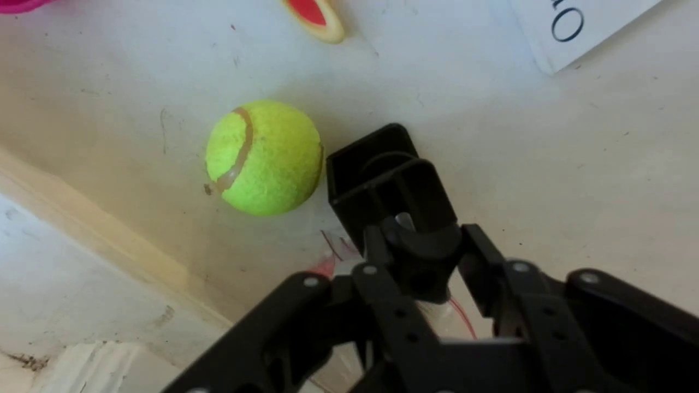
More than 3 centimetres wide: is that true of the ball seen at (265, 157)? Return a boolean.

True

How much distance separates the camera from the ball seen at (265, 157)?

190 millimetres

